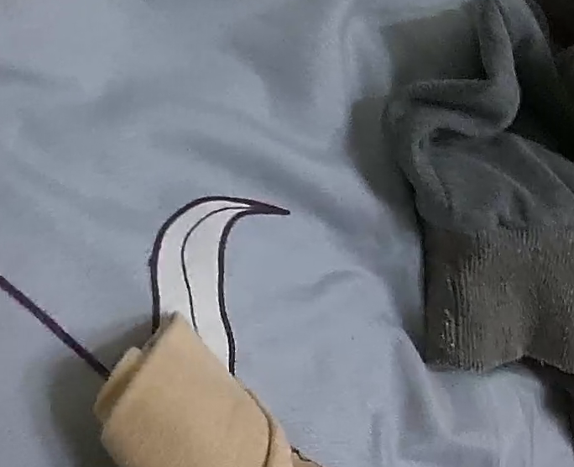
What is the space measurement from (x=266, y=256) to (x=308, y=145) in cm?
4.1

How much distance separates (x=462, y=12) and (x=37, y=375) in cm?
21.6

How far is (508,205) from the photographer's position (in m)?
0.17

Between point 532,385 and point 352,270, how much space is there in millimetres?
99

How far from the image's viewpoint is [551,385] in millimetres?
202

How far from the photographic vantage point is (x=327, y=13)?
182mm

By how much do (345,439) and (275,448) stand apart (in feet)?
0.19

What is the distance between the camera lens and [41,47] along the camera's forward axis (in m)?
0.14

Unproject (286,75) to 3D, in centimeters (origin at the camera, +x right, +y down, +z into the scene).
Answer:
(0.1, -5.5, 17.4)

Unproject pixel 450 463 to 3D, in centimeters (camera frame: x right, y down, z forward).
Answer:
(6.4, 8.1, 17.5)

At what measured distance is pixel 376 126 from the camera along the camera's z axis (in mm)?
178

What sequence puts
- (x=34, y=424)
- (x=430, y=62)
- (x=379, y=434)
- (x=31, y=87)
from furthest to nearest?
1. (x=430, y=62)
2. (x=379, y=434)
3. (x=31, y=87)
4. (x=34, y=424)

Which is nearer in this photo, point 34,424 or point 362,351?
point 34,424

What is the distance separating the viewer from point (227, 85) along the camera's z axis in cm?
16.7

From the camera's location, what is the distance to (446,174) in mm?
172

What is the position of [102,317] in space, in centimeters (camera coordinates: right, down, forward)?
(-4.8, 2.1, 13.0)

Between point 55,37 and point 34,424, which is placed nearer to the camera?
point 34,424

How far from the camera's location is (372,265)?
177 millimetres

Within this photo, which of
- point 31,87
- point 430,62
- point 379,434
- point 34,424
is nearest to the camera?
point 34,424

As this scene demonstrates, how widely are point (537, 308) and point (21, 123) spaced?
0.18 meters

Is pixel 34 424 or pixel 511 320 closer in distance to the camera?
pixel 34 424

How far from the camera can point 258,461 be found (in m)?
0.10

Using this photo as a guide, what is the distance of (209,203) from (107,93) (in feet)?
0.15
